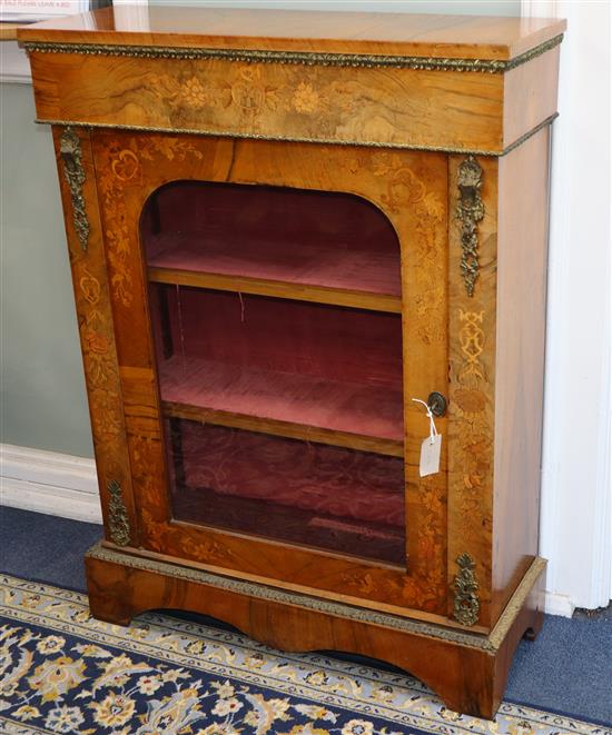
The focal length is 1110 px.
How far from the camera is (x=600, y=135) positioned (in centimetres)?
157

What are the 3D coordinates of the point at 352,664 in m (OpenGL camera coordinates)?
(0.07, -0.47, -1.75)

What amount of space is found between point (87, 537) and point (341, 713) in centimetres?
71

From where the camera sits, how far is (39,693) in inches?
67.8

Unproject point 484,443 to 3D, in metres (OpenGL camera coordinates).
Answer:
(0.24, -0.10, -1.48)

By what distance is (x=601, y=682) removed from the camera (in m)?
1.69

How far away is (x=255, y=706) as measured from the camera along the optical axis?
1.67 metres

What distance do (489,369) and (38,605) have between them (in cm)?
96

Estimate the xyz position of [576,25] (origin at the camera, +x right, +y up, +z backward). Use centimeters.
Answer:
(37, 47, -152)

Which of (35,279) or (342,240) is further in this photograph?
(35,279)

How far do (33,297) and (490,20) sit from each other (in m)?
1.04

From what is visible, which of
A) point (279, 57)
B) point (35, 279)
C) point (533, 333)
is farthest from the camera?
point (35, 279)

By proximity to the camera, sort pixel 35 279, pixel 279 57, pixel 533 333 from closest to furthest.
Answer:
1. pixel 279 57
2. pixel 533 333
3. pixel 35 279

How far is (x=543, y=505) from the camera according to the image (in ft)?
5.93

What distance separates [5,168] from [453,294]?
3.22 ft

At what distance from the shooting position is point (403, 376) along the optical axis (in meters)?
1.51

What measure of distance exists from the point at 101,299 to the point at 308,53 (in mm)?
515

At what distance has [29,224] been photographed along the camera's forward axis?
2.04m

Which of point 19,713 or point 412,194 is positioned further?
point 19,713

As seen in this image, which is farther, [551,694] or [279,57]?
[551,694]

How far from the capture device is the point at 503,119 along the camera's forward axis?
1.30 meters

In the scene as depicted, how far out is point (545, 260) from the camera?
1645mm

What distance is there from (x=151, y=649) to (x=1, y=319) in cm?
74
